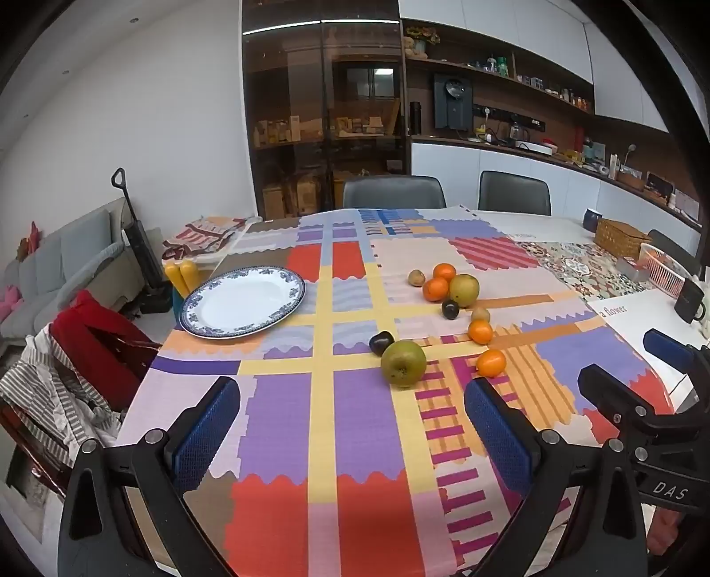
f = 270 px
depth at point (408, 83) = 4.2 ft
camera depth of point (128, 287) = 5.1 ft
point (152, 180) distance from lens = 4.6 ft
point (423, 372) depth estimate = 0.9 ft
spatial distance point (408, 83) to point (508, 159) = 2.6 ft
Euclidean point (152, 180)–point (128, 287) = 2.7 ft
